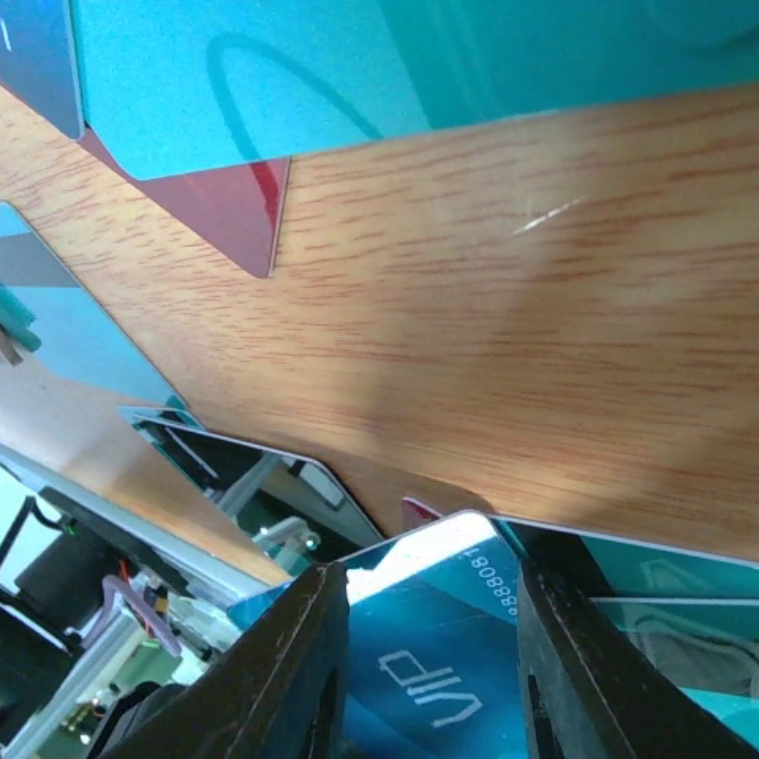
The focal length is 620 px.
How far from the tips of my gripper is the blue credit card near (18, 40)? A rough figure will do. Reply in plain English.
Roughly 4 in.
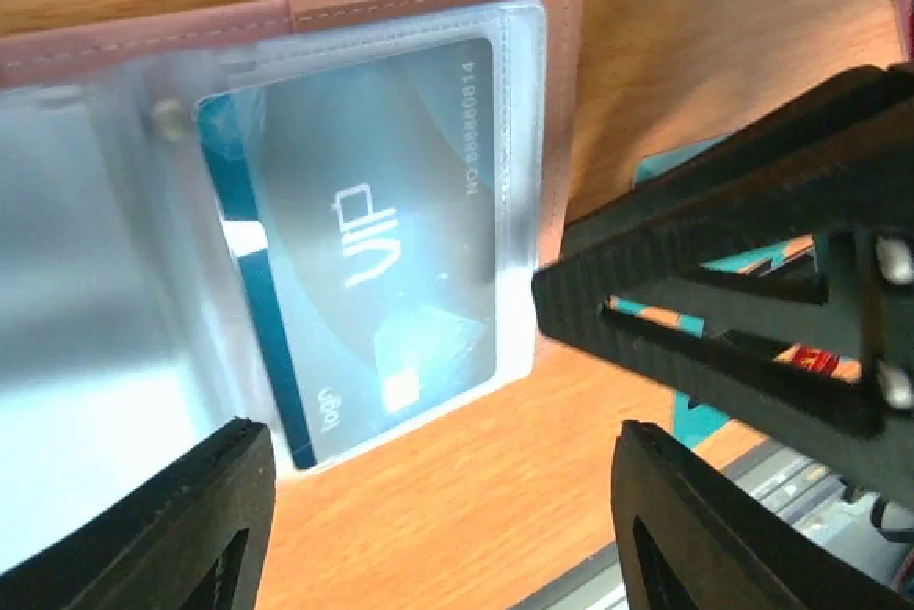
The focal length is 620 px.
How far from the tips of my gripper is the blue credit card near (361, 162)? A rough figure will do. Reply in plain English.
Roughly 2 in.
